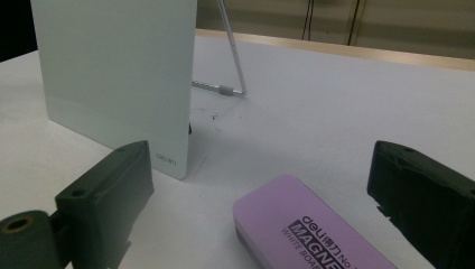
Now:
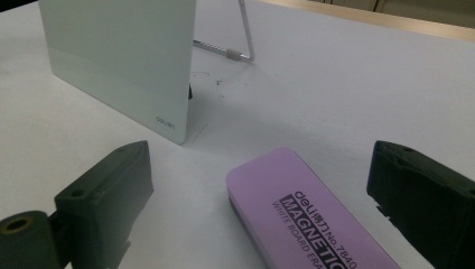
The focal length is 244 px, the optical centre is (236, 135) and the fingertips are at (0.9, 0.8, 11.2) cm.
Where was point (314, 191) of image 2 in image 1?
[320, 214]
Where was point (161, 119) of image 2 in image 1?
[162, 155]
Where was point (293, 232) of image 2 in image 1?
[306, 257]
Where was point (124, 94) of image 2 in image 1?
[123, 134]
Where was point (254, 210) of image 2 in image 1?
[264, 238]
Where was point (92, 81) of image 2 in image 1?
[89, 123]
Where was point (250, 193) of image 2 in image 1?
[258, 221]
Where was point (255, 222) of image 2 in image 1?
[266, 250]
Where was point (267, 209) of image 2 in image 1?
[276, 236]
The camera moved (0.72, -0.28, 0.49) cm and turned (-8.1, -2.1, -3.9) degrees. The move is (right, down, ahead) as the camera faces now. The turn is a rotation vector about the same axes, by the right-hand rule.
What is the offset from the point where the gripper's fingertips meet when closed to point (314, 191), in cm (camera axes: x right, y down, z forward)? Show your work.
In image 1: (320, 214)
Lens distortion: small
Corrected for the turn = (320, 214) rotated by (8.1, 2.1, 3.9) degrees = (323, 184)
Shift in x = 323 - 314 = 9 px, too small to triangulate
Depth by eye ≈ 14.0 cm
Right of the camera = (x - centre x) * depth / focal length = (314 - 236) * 14.0 / 244 = 4.5 cm
Down from the camera = (y - centre y) * depth / focal length = (191 - 135) * 14.0 / 244 = 3.2 cm
Offset = (right, down, depth) - fingertips = (4.5, 3.2, 14.0) - (0.9, 0.8, 11.2) = (3.6, 2.4, 2.8) cm
Between the fingers? no
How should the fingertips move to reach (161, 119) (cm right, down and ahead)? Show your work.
In image 1: (162, 155)
Lens distortion: small, but the parallax is too slight for a reliable depth
Depth by eye ≈ 20.6 cm
Right of the camera = (x - centre x) * depth / focal length = (161 - 236) * 20.6 / 244 = -6.3 cm
Down from the camera = (y - centre y) * depth / focal length = (119 - 135) * 20.6 / 244 = -1.4 cm
Offset = (right, down, depth) - fingertips = (-6.3, -1.4, 20.6) - (0.9, 0.8, 11.2) = (-7.2, -2.2, 9.4) cm
Between the fingers? no
